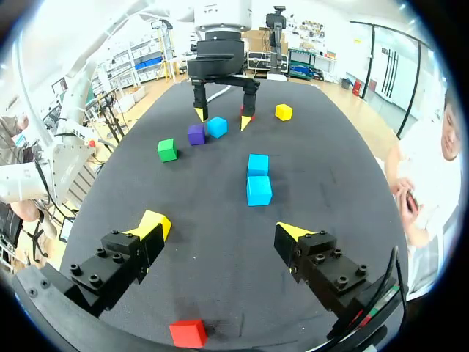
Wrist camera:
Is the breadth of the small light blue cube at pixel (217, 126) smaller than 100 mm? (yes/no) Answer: yes
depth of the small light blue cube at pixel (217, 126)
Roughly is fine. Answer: The camera is 299 mm from the small light blue cube at pixel (217, 126).
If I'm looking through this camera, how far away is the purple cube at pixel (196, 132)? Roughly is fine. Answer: It's roughly 288 mm from the lens.
